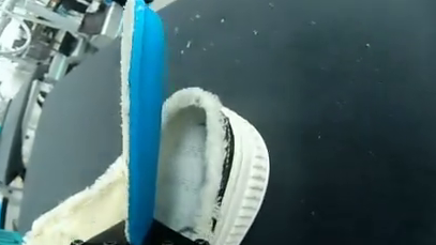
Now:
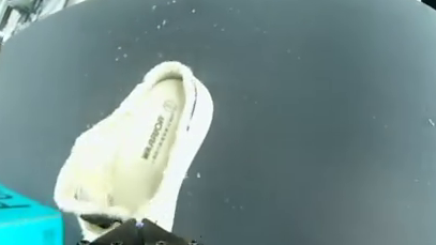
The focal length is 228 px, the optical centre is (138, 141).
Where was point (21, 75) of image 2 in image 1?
[55, 129]
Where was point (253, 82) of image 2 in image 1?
[322, 102]
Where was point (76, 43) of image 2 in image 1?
[100, 89]
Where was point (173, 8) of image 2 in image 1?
[197, 24]
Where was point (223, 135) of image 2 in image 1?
[282, 200]
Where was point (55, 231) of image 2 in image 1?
out of view
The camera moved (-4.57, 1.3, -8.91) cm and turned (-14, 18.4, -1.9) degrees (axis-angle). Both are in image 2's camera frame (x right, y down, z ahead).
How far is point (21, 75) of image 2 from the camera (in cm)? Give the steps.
In image 1: (55, 129)
Lens distortion: too large to triangulate
Depth ≈ 46.1 cm
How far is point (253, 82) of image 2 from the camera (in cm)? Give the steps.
In image 1: (322, 102)
Lens distortion: too large to triangulate
Depth ≈ 21.8 cm
